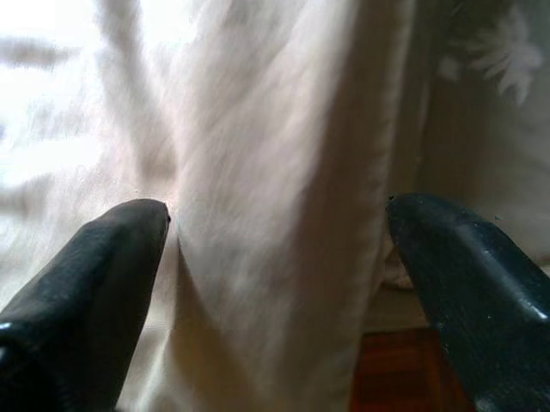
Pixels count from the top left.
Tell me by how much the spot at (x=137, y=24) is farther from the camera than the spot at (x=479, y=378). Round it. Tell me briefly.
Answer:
The spot at (x=137, y=24) sits 2 inches further back.
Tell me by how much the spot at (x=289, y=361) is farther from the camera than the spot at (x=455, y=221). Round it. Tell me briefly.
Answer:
The spot at (x=289, y=361) sits 1 inch further back.
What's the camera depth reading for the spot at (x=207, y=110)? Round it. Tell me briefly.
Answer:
It's about 4 inches away.
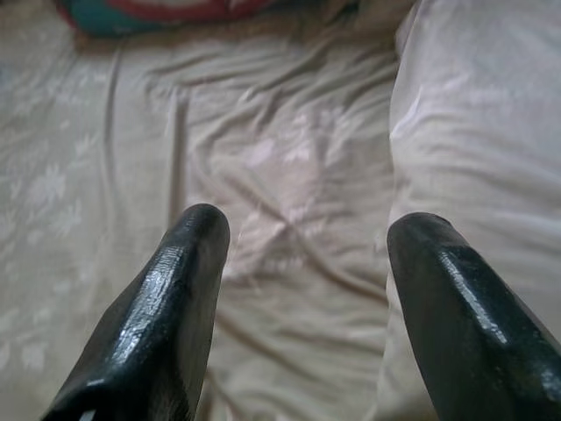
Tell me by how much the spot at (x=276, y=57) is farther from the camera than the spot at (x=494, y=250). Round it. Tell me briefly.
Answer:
The spot at (x=276, y=57) sits 16 inches further back.
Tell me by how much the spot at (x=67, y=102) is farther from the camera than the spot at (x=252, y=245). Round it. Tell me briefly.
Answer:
The spot at (x=67, y=102) sits 12 inches further back.
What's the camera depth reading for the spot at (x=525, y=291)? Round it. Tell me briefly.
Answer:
It's about 10 inches away.
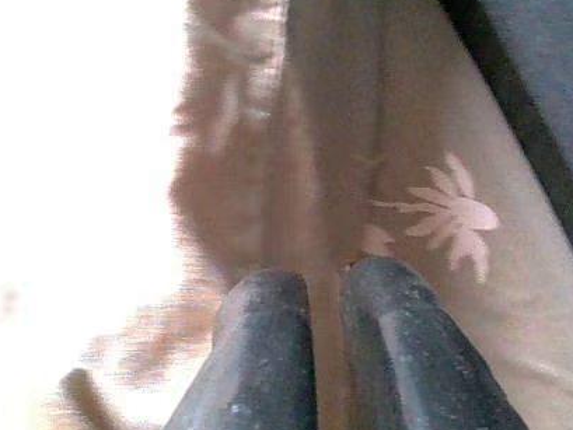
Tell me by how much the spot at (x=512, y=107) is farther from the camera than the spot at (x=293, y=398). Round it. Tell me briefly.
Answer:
The spot at (x=512, y=107) sits 10 inches further back.
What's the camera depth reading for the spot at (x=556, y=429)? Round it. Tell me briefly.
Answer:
It's about 10 inches away.
